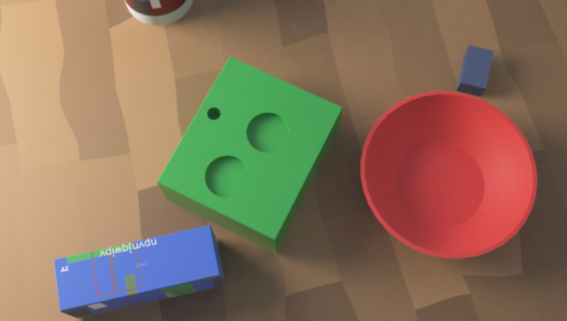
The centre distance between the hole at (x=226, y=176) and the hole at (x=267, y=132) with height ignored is 45mm.
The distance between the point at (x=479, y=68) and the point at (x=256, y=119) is 190mm.
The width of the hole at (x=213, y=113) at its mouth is 10mm.
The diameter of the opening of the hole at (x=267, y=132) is 32mm.
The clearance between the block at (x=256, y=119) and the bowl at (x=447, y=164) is 25mm.
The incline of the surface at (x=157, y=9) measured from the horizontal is 90 degrees.
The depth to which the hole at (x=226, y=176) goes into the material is 5mm.
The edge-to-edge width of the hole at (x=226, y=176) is 32mm.
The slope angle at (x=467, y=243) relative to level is 51 degrees.
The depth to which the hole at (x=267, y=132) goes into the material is 6mm.
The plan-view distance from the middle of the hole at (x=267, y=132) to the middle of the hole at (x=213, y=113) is 43mm.
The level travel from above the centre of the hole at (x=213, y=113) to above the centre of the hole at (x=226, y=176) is 51mm.
